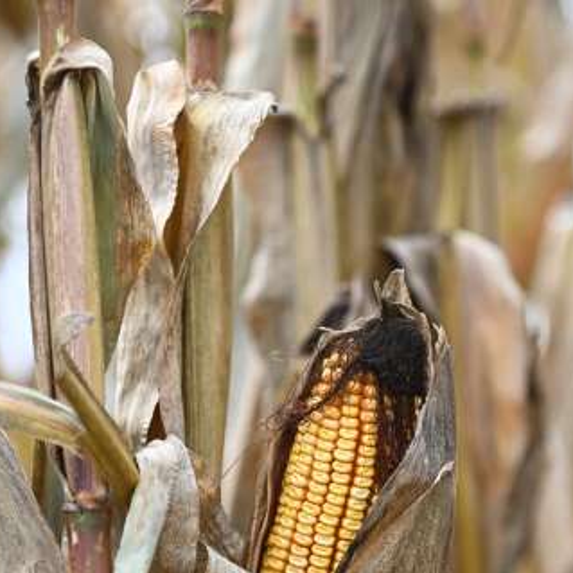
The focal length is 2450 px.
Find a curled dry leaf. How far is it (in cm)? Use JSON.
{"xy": [164, 202], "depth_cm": 79.0}
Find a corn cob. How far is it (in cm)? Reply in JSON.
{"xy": [318, 502], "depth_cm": 79.3}
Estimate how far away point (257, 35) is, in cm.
107.7
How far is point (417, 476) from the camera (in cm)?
76.3
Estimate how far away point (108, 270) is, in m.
0.793
